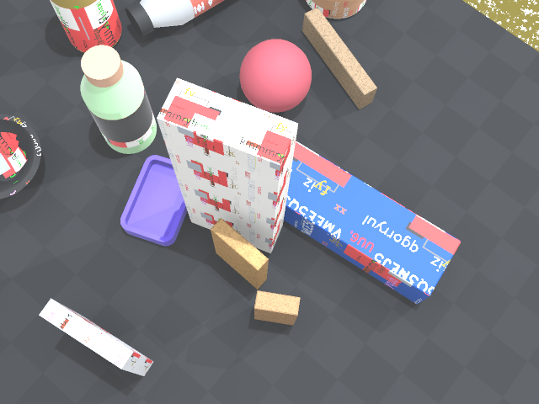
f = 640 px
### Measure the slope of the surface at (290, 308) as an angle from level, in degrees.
1 deg

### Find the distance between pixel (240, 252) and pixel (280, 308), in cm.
5.5 centimetres

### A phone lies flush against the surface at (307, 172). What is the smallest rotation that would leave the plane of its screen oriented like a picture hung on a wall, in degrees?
90 deg

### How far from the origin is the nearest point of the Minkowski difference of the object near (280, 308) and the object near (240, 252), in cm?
1.1 centimetres

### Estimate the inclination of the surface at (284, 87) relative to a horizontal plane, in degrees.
49 deg

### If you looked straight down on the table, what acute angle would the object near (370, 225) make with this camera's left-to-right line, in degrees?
33 deg

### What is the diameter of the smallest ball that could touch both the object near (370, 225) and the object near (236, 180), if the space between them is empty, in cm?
0.5 centimetres

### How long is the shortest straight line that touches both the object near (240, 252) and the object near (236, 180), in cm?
0.7 centimetres

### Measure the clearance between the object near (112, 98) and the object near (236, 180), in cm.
7.2 centimetres

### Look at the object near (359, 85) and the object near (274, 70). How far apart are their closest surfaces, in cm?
2.7 centimetres

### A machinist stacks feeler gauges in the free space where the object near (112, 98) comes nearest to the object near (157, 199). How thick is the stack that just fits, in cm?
1.5 centimetres

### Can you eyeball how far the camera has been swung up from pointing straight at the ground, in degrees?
18 deg

